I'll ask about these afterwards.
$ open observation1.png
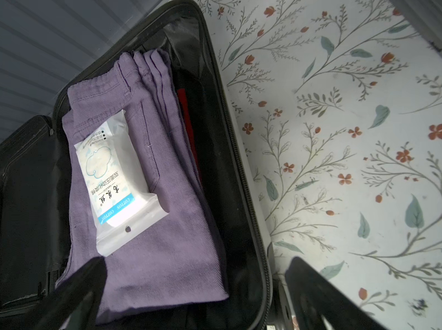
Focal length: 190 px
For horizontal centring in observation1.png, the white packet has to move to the right.
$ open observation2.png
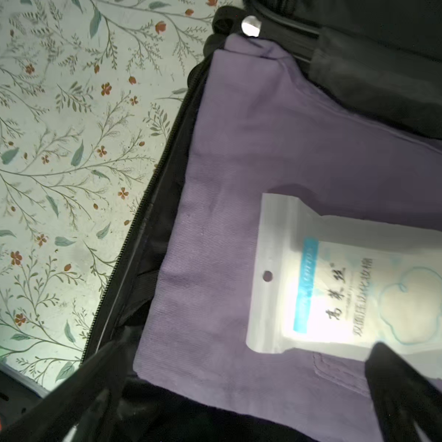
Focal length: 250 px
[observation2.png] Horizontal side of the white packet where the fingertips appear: left
